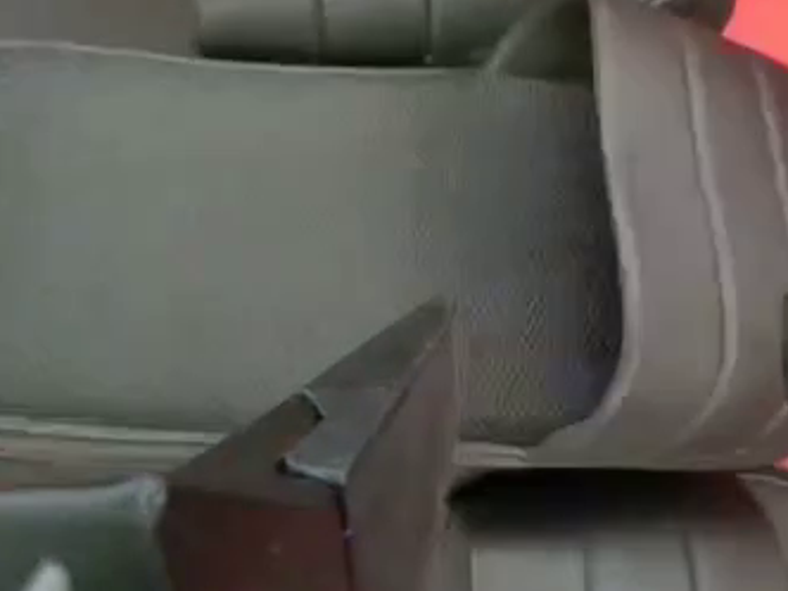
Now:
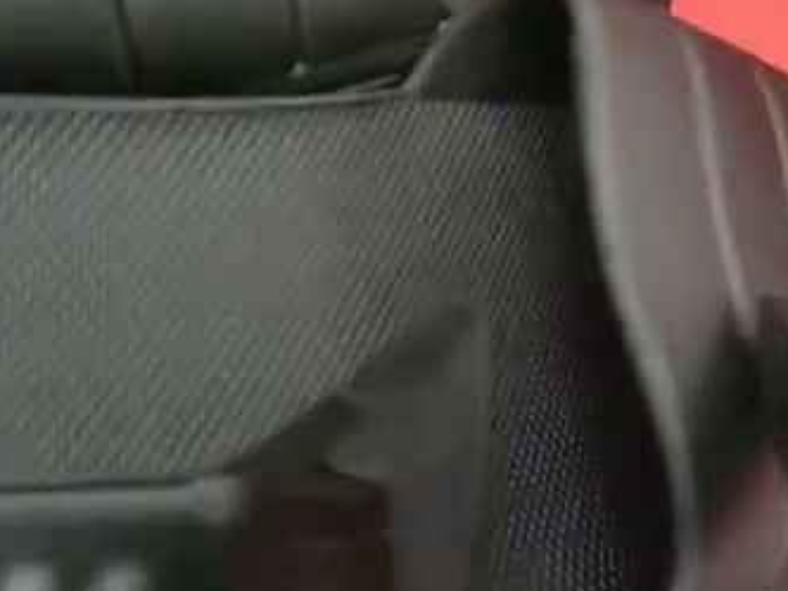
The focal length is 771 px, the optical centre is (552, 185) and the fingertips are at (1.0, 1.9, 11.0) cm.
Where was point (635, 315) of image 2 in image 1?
[630, 269]
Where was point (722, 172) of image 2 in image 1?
[715, 157]
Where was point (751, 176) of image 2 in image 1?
[742, 162]
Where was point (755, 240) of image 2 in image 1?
[743, 217]
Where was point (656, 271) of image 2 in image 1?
[651, 237]
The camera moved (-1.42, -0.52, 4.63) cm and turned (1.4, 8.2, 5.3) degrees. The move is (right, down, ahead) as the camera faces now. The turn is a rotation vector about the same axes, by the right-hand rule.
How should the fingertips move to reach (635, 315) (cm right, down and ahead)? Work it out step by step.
In image 1: (630, 269)
Lens distortion: small
Corrected for the turn = (630, 269) rotated by (-1.4, -8.2, -5.3) degrees = (528, 285)
Disparity in x = 528 - 635 = -107 px
Pixels from centre = 528 - 552 = -24 px
Depth = (focal length × move right - pixels from centre × move ahead) / disparity = (771 × (-1.42) - (-24) × 4.63) / (-107) = (-1094.82 - (-111.12)) / (-107) = -983.7 / (-107) = 9.2 cm
Right of the camera = (x - centre x) × depth / focal length = (635 - 552) × 9.2 / 771 = 1.0 cm
Down from the camera = (y - centre y) × depth / focal length = (315 - 185) × 9.2 / 771 = 1.6 cm
Offset = (right, down, depth) - fingertips = (1.0, 1.6, 9.2) - (1.0, 1.9, 11.0) = (0.0, -0.3, -1.8) cm
Between the fingers? yes
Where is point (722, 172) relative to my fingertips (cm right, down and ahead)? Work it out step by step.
In image 1: (715, 157)
Lens distortion: small
Corrected for the turn = (715, 157) rotated by (-1.4, -8.2, -5.3) degrees = (600, 167)
Disparity in x = 600 - 722 = -122 px
Pixels from centre = 600 - 552 = 48 px
Depth = (focal length × move right - pixels from centre × move ahead) / disparity = (771 × (-1.42) - 48 × 4.63) / (-122) = (-1094.82 - 222.24) / (-122) = -1317.06 / (-122) = 10.8 cm
Right of the camera = (x - centre x) × depth / focal length = (722 - 552) × 10.8 / 771 = 2.4 cm
Down from the camera = (y - centre y) × depth / focal length = (172 - 185) × 10.8 / 771 = -0.2 cm
Offset = (right, down, depth) - fingertips = (2.4, -0.2, 10.8) - (1.0, 1.9, 11.0) = (1.4, -2.1, -0.2) cm
Between the fingers? no
